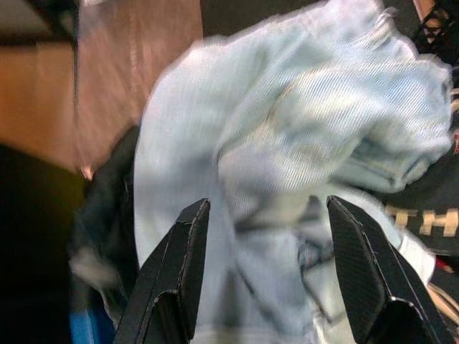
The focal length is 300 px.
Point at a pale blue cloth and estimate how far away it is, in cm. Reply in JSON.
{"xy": [295, 109], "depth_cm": 12.3}
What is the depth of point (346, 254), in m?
0.09
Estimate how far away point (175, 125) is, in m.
0.15
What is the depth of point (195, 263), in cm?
8.8
